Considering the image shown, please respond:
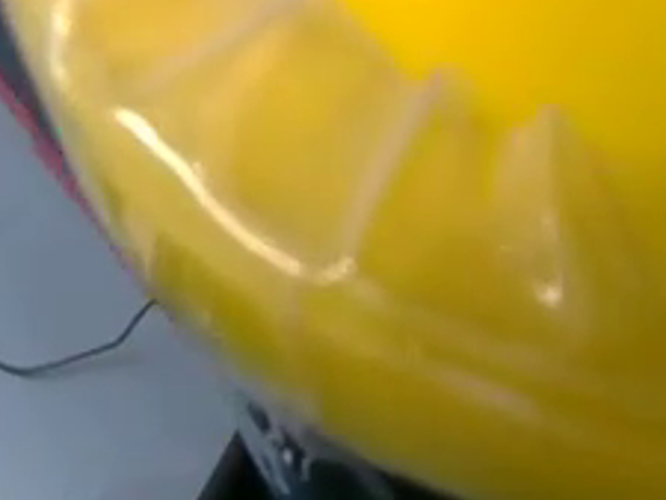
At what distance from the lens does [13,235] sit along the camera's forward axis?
5.084 feet

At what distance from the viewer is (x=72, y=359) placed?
1.41 metres

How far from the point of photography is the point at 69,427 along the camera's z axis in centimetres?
136.1

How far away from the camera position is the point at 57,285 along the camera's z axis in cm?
148.4
